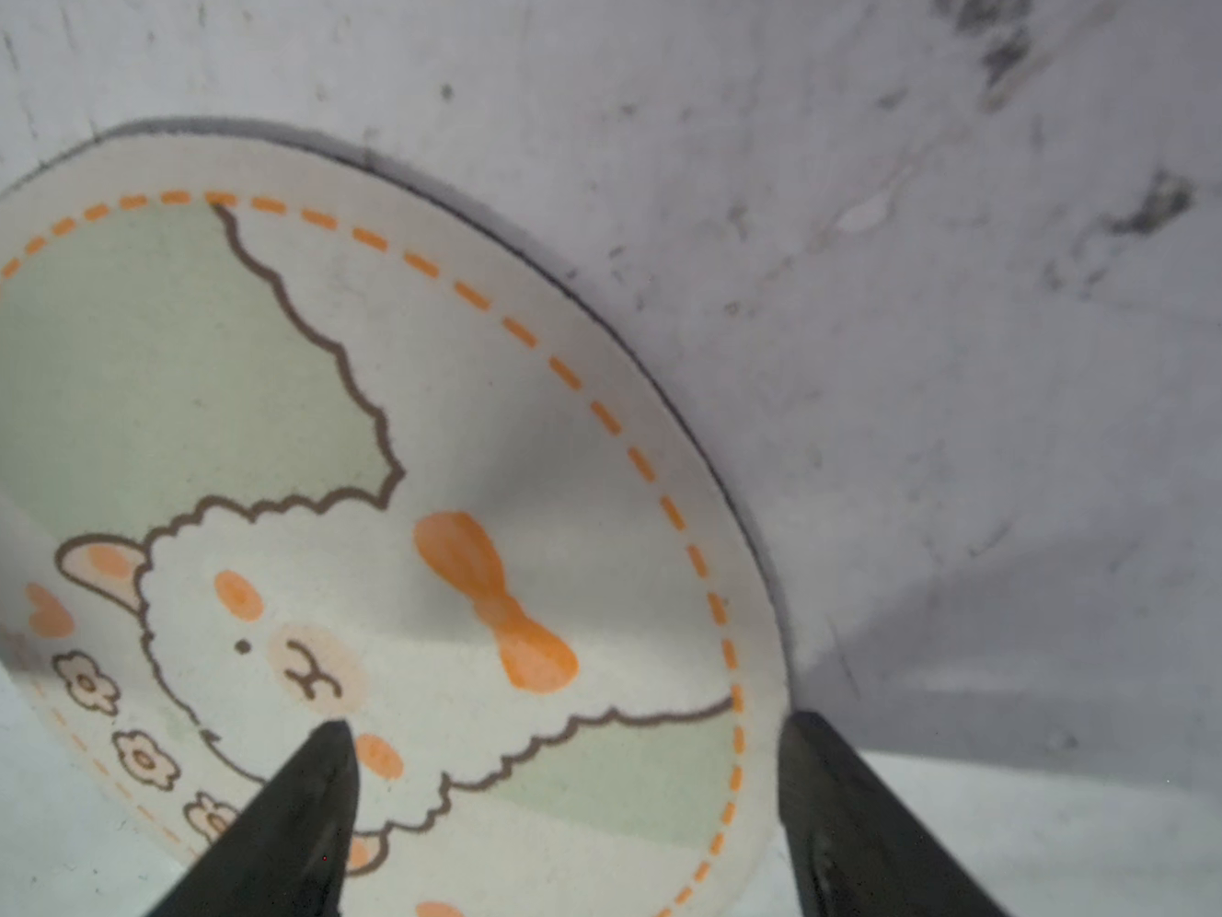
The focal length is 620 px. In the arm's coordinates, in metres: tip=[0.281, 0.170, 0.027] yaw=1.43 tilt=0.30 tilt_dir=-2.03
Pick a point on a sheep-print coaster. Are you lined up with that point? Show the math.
Sheep-print coaster: pixel (318, 478)
Where the gripper would land: (590, 684)
Error right in the picture ≈ -0.049 m
Error up in the picture ≈ 0.030 m
Picture right, in the arm's axes = (cos(yaw), sin(yaw)) = (cos(1.43), sin(1.43)) = (0.140, 0.990)
Picture up, in the arm's axes = (-sin(yaw), cos(yaw)) = (-0.990, 0.140)
Move = error right * picture right + error up * picture up = -0.049 * (0.140, 0.990) + 0.030 * (-0.990, 0.140) = (-0.037, -0.044) m
New position = tip + move = (0.281, 0.170) + (-0.037, -0.044) = (0.244, 0.126) m
Distance to move = sqrt((-0.037)^2 + (-0.044)^2) = 0.057 m
Lined up (within 0.02 m)? 0.057 >= 0.02, so no
